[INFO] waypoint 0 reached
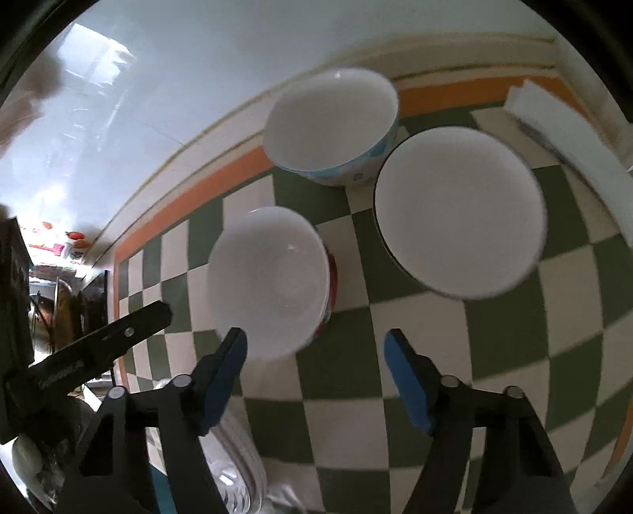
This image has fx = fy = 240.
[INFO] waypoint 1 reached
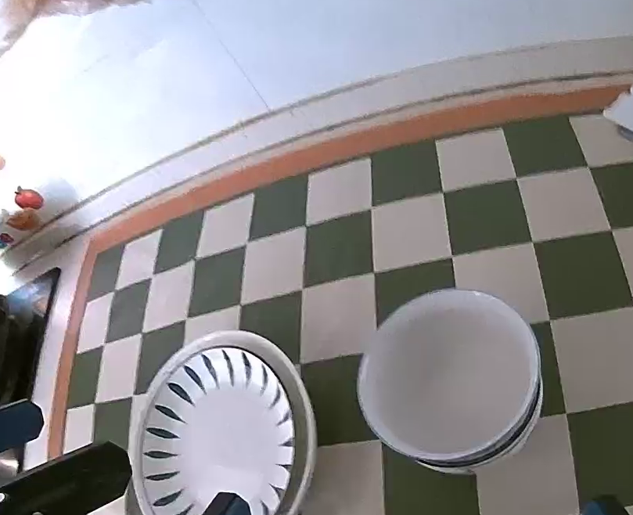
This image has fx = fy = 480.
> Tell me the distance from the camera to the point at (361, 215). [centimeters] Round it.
51
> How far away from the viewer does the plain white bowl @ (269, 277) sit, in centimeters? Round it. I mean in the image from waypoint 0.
23
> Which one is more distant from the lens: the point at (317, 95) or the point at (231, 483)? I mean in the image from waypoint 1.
point at (317, 95)
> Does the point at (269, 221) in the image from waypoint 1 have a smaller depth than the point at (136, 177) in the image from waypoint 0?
no
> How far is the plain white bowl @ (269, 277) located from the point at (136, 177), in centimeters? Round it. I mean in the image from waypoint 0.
29
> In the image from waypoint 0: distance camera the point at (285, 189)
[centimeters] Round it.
24
